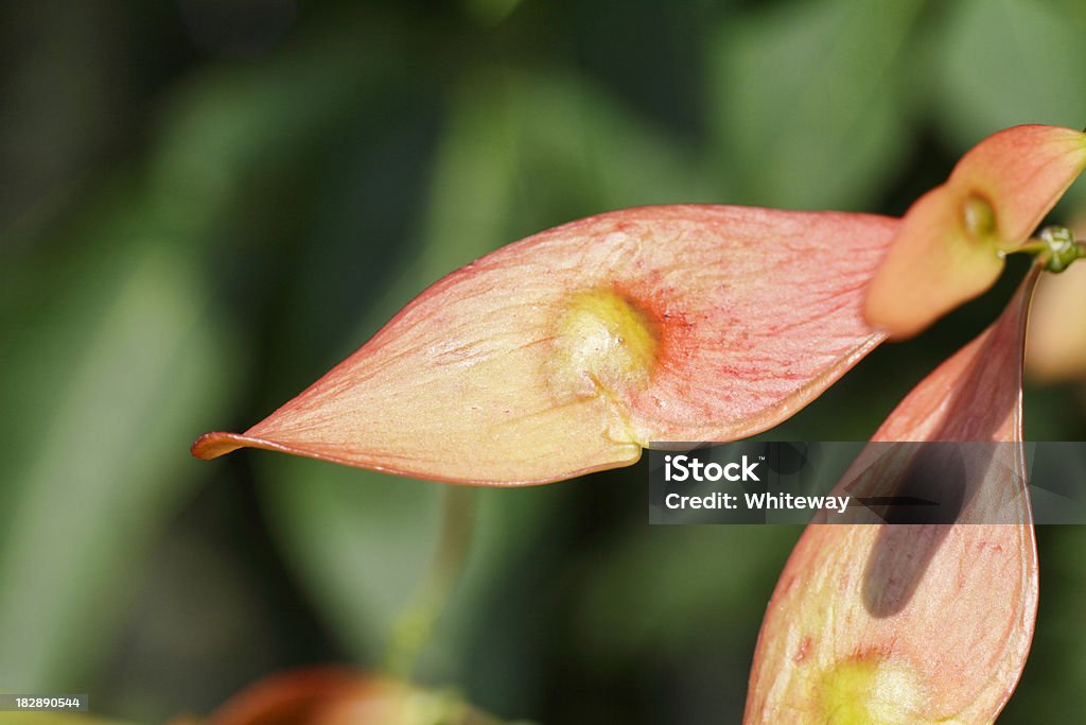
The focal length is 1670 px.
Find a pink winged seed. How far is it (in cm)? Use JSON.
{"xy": [594, 347], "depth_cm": 9.1}
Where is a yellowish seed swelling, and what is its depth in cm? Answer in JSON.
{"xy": [600, 347], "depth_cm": 9.1}
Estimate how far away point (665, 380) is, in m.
0.092
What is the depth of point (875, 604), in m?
0.092
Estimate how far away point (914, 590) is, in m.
0.093
